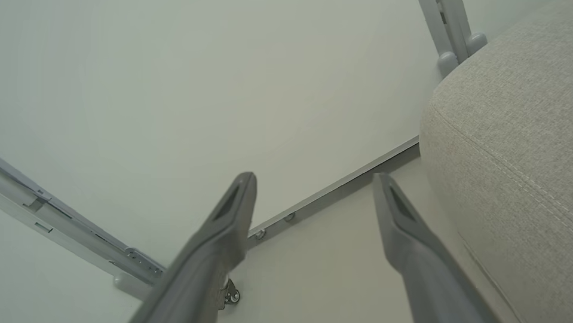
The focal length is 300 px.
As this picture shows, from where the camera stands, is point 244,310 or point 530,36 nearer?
point 530,36

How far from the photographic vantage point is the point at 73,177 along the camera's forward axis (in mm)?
732

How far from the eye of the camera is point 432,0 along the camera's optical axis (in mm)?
559

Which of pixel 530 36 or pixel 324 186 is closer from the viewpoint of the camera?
pixel 530 36

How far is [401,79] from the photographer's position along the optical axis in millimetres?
640

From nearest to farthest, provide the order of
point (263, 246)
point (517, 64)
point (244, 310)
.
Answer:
1. point (517, 64)
2. point (244, 310)
3. point (263, 246)

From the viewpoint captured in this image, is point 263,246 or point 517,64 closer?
point 517,64

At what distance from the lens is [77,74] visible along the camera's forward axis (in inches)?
23.45

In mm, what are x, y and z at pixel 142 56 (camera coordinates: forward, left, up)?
(587, 285, 208)

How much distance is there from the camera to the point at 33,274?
23.91 inches

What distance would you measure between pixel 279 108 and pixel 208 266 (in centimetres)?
60.6

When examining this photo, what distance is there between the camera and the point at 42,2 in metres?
0.519

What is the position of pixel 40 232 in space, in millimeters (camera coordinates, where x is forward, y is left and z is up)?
(659, 543, -158)

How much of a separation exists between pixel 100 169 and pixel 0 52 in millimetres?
299

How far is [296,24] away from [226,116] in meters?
0.250

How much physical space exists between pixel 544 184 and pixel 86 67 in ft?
2.415

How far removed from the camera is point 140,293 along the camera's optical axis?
77.6cm

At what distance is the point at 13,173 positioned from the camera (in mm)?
697

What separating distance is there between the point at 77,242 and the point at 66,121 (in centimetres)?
29.1

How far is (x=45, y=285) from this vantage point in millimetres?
614

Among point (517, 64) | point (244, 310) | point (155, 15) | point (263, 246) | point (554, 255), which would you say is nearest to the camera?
point (554, 255)

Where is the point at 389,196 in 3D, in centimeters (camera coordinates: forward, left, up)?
(9.3, -3.3, -1.1)

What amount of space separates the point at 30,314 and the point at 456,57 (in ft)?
3.308
